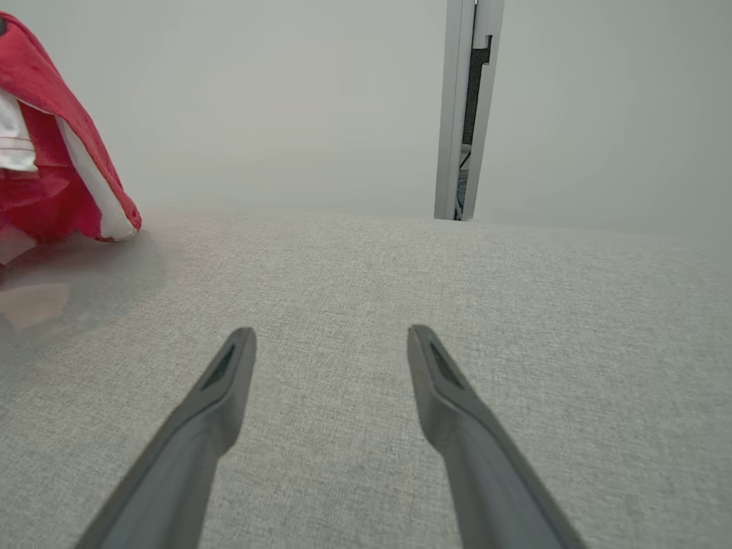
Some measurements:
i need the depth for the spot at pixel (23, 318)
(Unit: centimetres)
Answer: 24.1 centimeters
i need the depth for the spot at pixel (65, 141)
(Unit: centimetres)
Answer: 21.0 centimeters
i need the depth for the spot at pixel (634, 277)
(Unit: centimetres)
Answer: 27.6 centimeters
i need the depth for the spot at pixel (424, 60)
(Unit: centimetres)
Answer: 56.4 centimeters
